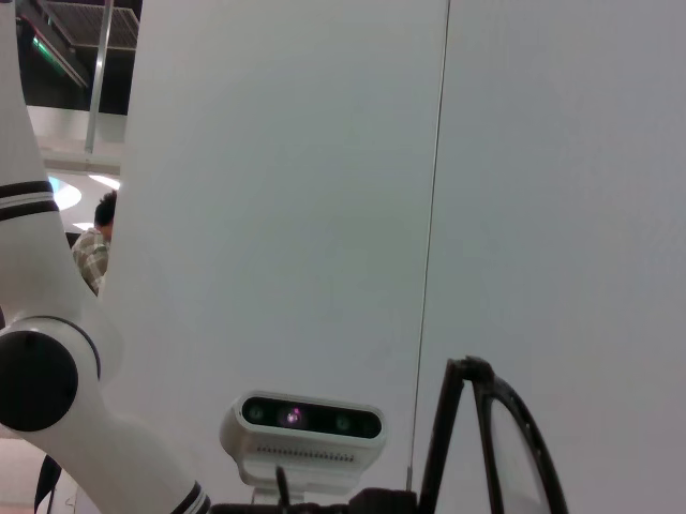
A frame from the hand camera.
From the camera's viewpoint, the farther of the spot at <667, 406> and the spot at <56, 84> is the spot at <56, 84>.
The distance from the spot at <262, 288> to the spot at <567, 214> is 348 mm.
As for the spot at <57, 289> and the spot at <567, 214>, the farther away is the spot at <567, 214>.
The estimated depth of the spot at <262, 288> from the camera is 735 mm.
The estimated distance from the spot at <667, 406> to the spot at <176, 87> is 656 mm.
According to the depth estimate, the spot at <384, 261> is 724 mm from the camera.
